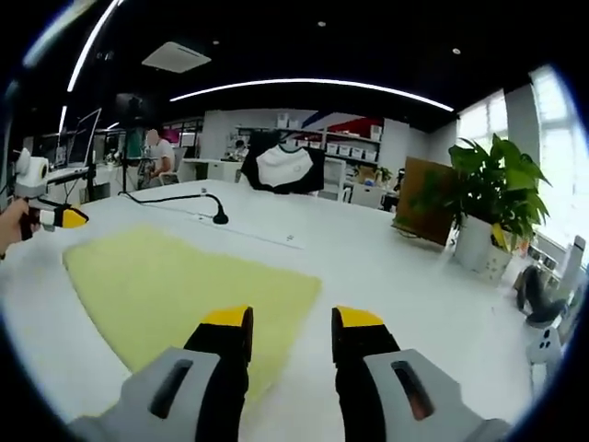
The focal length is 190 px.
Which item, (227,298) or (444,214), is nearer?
(227,298)

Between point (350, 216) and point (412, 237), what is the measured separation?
0.23 m

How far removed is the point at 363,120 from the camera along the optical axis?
441.4 centimetres

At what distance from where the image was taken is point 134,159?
52.81 inches

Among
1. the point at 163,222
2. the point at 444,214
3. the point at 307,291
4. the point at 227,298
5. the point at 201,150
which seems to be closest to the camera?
the point at 227,298

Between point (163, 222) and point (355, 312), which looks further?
point (163, 222)

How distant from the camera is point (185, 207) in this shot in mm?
513

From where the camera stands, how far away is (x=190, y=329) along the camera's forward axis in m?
0.14

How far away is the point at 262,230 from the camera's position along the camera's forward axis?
0.43 m

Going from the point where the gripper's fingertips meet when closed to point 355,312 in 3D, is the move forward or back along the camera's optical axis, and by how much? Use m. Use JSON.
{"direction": "back", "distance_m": 0.035}

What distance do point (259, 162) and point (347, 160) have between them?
397.6 centimetres

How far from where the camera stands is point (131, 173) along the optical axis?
1.59 meters

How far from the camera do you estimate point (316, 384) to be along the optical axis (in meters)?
0.12

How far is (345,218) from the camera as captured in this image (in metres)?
0.62

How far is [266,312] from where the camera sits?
187mm

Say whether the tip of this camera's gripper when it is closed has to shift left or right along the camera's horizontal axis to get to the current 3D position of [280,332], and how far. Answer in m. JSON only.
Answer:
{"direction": "left", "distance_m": 0.023}

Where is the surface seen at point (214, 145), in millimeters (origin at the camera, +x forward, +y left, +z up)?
(5621, 2512, 2408)

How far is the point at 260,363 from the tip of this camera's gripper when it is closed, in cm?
7.4

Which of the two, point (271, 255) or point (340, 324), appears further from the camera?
point (271, 255)

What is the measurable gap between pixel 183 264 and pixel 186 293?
0.218ft

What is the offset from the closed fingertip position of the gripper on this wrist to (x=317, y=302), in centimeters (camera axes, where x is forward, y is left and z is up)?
(9.5, -1.9, -4.6)

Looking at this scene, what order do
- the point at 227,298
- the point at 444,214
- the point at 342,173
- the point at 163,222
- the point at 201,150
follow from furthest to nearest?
the point at 201,150 > the point at 342,173 > the point at 444,214 > the point at 163,222 > the point at 227,298

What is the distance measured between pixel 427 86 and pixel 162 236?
3.97m

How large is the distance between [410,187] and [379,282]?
441mm

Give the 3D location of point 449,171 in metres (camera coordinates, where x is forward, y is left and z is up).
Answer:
(0.452, -0.497, 0.154)

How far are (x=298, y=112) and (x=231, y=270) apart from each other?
5.59 metres

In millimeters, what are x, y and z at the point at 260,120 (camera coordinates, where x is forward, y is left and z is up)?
(5170, 935, 2966)
